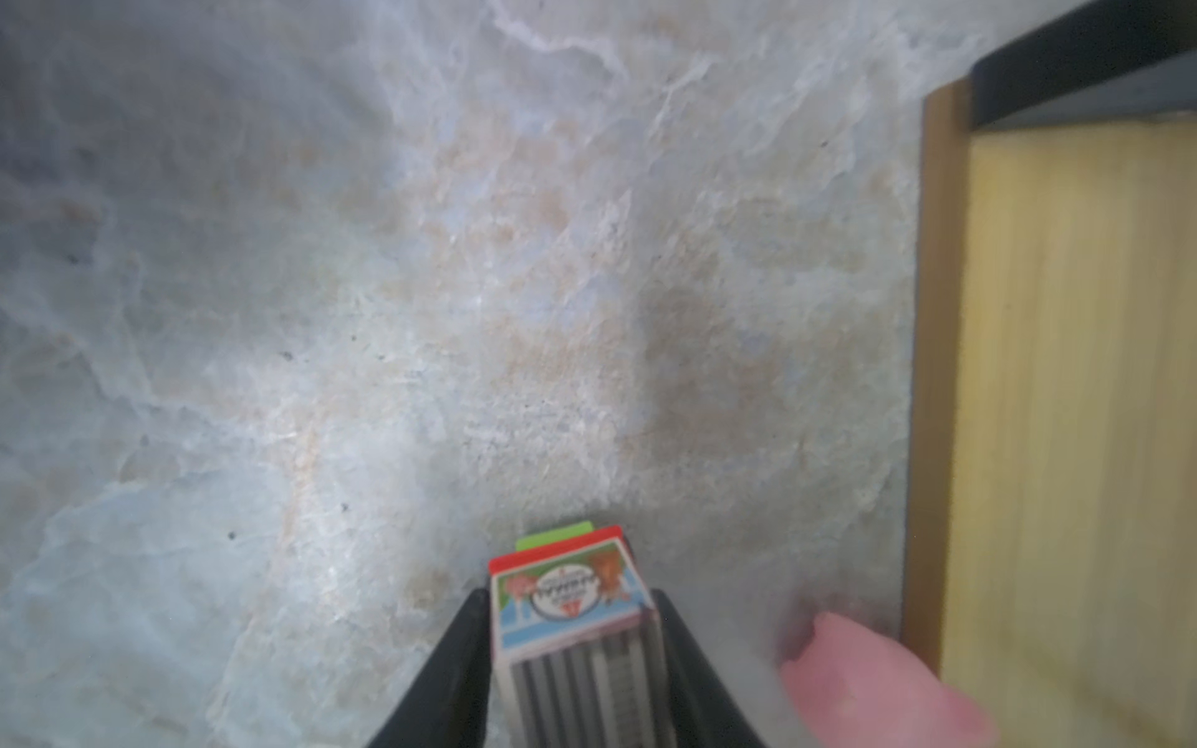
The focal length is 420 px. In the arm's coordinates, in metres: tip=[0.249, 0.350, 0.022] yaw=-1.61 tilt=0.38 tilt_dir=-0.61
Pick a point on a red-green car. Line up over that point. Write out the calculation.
Red-green car: pixel (569, 616)
Where the gripper would land: (561, 612)
Error right in the image: about -0.004 m
Error up in the image: about 0.018 m
Image right, in the arm's axes = (cos(yaw), sin(yaw)) = (cos(-1.61), sin(-1.61)) = (-0.039, -0.999)
Image up, in the arm's axes = (-sin(yaw), cos(yaw)) = (0.999, -0.039)
Move = error right * image right + error up * image up = -0.004 * (-0.039, -0.999) + 0.018 * (0.999, -0.039) = (0.018, 0.003) m
Target = tip + move = (0.249, 0.350) + (0.018, 0.003) = (0.267, 0.353) m
Length of the move = sqrt(0.018^2 + 0.003^2) = 0.018 m
Lined up before moving (within 0.02 m)? 0.018 < 0.02, so yes
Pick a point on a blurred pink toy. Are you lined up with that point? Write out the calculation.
Blurred pink toy: pixel (874, 680)
Where the gripper would land: (561, 612)
Error right in the image: about 0.073 m
Error up in the image: about -0.018 m
Image right, in the arm's axes = (cos(yaw), sin(yaw)) = (cos(-1.61), sin(-1.61)) = (-0.039, -0.999)
Image up, in the arm's axes = (-sin(yaw), cos(yaw)) = (0.999, -0.039)
Move = error right * image right + error up * image up = 0.073 * (-0.039, -0.999) + (-0.018) * (0.999, -0.039) = (-0.021, -0.072) m
Target = tip + move = (0.249, 0.350) + (-0.021, -0.072) = (0.228, 0.278) m
Length of the move = sqrt((-0.021)^2 + (-0.072)^2) = 0.075 m
Lined up (within 0.02 m)? 0.075 >= 0.02, so no
